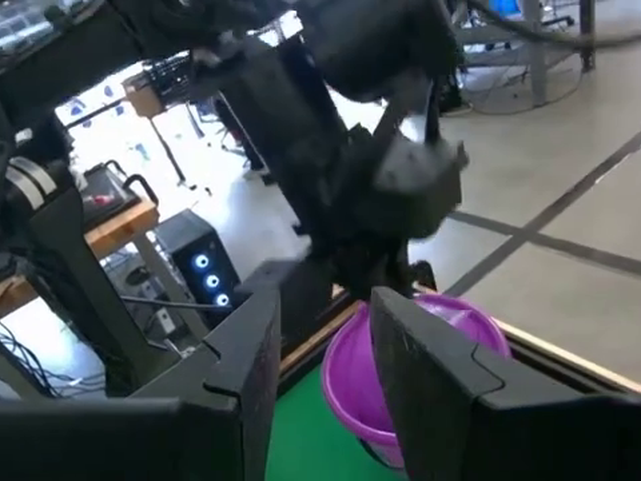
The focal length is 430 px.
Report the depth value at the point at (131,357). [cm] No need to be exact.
46 cm
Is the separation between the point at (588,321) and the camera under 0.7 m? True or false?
False
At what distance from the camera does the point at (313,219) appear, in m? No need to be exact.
0.27 m
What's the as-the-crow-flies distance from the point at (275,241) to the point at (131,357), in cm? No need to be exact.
231 cm
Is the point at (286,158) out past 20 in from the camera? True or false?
False
